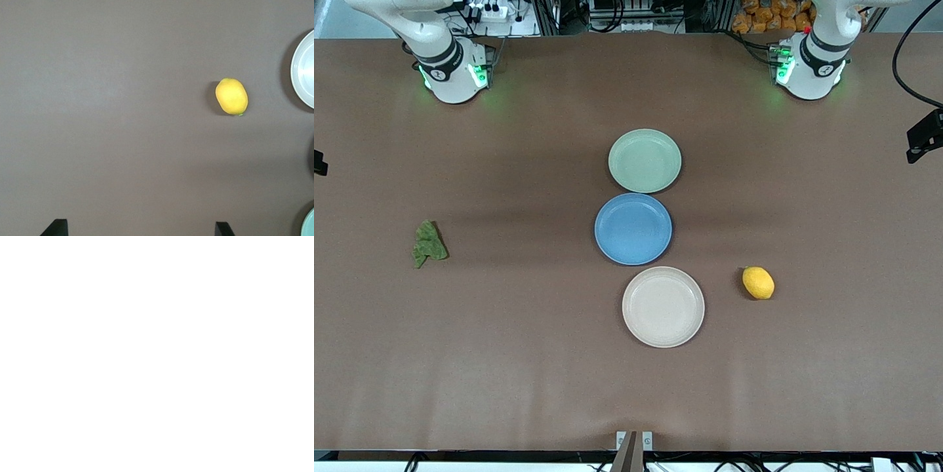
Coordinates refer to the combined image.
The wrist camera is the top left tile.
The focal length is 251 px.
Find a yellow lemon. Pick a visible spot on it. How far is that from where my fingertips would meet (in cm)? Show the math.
Where the fingertips would meet: at (141, 234), depth ≈ 16.4 cm
Yellow lemon: at (231, 97), depth ≈ 53.8 cm
Ahead = object depth − fingertip depth = 53.8 − 16.4 = 37.4 cm
Right of the fingertips ≈ 17.1 cm
Down from the fingertips ≈ -15.2 cm
Total distance = √(ahead² + right² + down²) = √(37.4² + 17.1² + (-15.2)²) = 43.8 cm
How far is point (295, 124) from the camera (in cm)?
60.1
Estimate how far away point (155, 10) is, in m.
0.573
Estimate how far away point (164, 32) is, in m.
0.580
